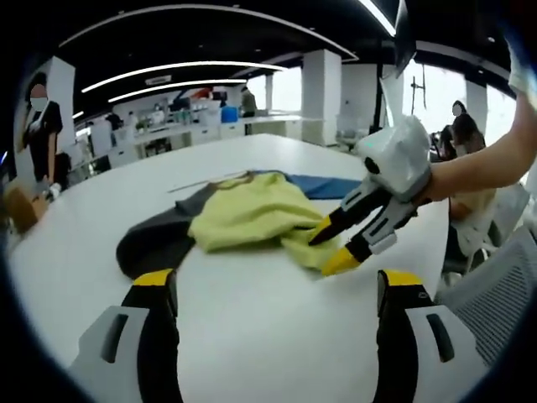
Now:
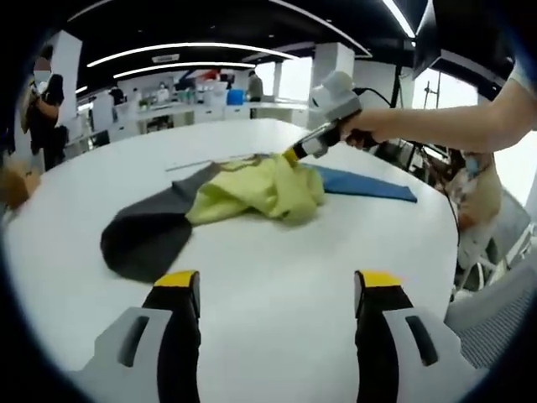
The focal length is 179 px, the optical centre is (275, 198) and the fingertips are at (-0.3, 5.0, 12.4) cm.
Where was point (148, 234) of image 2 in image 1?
[158, 248]
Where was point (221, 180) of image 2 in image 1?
[219, 199]
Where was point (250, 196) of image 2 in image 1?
[245, 212]
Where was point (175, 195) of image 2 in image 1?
[179, 214]
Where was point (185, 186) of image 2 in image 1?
[187, 205]
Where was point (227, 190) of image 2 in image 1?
[224, 207]
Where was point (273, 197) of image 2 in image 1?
[268, 211]
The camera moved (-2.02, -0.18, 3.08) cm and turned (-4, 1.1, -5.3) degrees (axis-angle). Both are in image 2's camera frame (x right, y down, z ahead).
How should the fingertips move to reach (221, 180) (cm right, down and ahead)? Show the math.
Match in image 1: (219, 199)
Lens distortion: small
With the camera's turn undone = (219, 199) rotated by (4, -1.1, 5.3) degrees = (216, 181)
Disparity in x = 216 − 221 = -5 px, too small to triangulate
Estimated depth ≈ 34.1 cm
Right of the camera ≈ -10.7 cm
Down from the camera ≈ -3.5 cm
Offset = (right, down, depth) − fingertips = (-10.7, -3.5, 34.1) − (-0.3, 5.0, 12.4) = (-10.4, -8.5, 21.7) cm
Would closing now pinch that exact spot? no
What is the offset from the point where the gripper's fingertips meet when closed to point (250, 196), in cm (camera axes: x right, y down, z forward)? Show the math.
Match in image 1: (245, 212)
Lens distortion: small
With the camera's turn undone = (245, 212) rotated by (4, -1.1, 5.3) degrees = (241, 197)
Disparity in x = 241 − 250 = -9 px, too small to triangulate
Estimated depth ≈ 25.7 cm
Right of the camera = (x − centre x) × depth ÷ focal length = (250 − 275) × 25.7 ÷ 179 = -3.6 cm
Down from the camera = (y − centre y) × depth ÷ focal length = (196 − 198) × 25.7 ÷ 179 = -0.3 cm
Offset = (right, down, depth) − fingertips = (-3.6, -0.3, 25.7) − (-0.3, 5.0, 12.4) = (-3.3, -5.3, 13.3) cm
Would closing now pinch that exact spot? no
